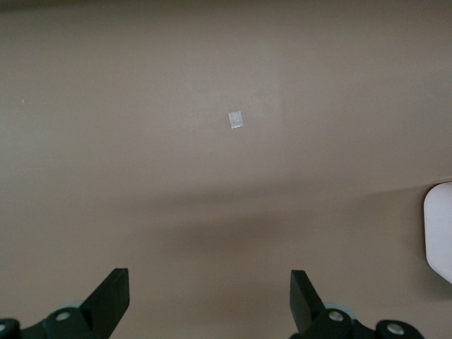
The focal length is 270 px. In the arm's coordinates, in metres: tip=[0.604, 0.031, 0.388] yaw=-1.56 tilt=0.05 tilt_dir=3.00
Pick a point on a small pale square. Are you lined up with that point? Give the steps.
Small pale square: at (236, 120)
Where the gripper would land: (224, 179)
Error right in the picture ≈ 0.023 m
Error up in the picture ≈ 0.109 m
Picture right, in the arm's axes = (cos(yaw), sin(yaw)) = (cos(-1.56), sin(-1.56)) = (0.011, -1.000)
Picture up, in the arm's axes = (-sin(yaw), cos(yaw)) = (1.000, 0.011)
Move = error right × picture right + error up × picture up = 0.023 × (0.011, -1.000) + 0.109 × (1.000, 0.011) = (0.109, -0.022) m
New position = tip + move = (0.604, 0.031) + (0.109, -0.022) = (0.713, 0.009) m
Distance to move = √(0.109² + (-0.022)²) = 0.111 m
Lined up (within 0.02 m)? 0.111 ≥ 0.02, so no
